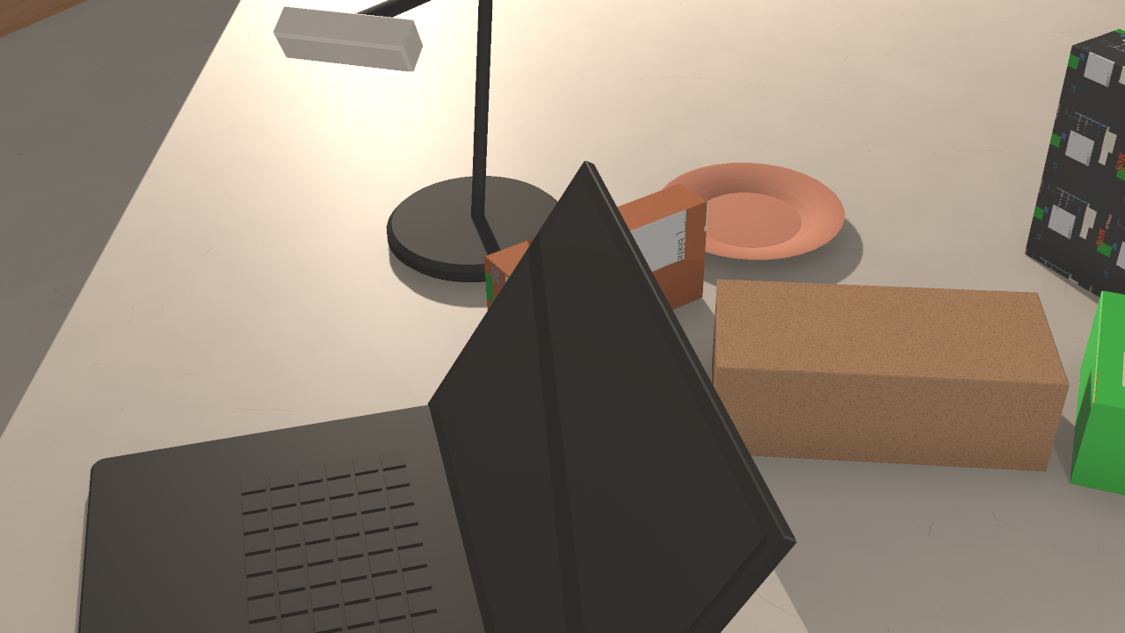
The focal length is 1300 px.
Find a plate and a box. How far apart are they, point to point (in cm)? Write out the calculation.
Plate: at (763, 210), depth ≈ 117.0 cm
Box: at (889, 374), depth ≈ 85.9 cm
Offset in the image plane ≈ 13.8 cm
Depth offset = 117.0 − 85.9 = 31.1 cm
Straight-line distance = √(offset in the image plane² + depth offset²) = √(13.8² + 31.1²) = 34.0 cm
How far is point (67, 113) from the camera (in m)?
1.359
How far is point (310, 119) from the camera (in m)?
1.340
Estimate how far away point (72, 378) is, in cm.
99.6
